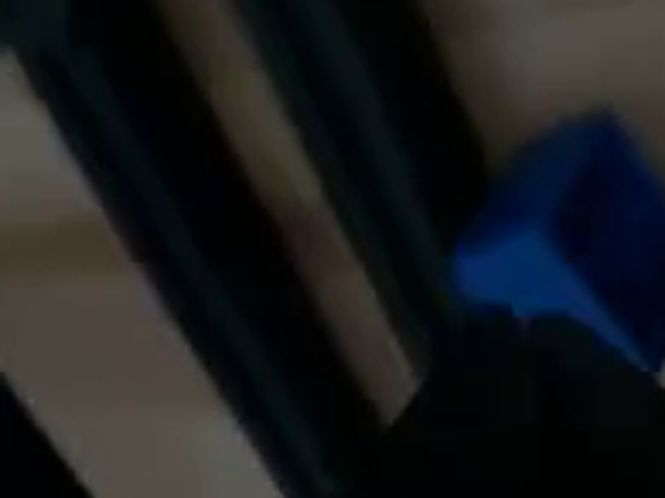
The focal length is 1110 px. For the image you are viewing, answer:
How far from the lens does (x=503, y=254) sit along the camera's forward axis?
161 mm

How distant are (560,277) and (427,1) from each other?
52mm

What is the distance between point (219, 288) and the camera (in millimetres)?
221

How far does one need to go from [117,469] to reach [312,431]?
112 mm

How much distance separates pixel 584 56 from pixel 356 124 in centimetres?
3.8

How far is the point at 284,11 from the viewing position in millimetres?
169

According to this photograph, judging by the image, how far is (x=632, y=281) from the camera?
6.44 inches

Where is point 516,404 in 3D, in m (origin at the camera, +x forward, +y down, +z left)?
(0.082, 0.012, -0.014)

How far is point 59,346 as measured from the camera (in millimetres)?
307

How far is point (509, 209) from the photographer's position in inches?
6.54

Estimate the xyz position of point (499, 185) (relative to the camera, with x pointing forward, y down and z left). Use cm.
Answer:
(17.6, -1.0, -2.7)

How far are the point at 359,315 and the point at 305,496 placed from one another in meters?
0.046

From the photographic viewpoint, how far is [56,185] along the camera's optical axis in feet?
0.857

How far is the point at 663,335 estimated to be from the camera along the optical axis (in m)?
0.164

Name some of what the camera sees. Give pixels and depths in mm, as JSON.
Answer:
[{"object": "blue block", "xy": [584, 240], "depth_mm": 160}]
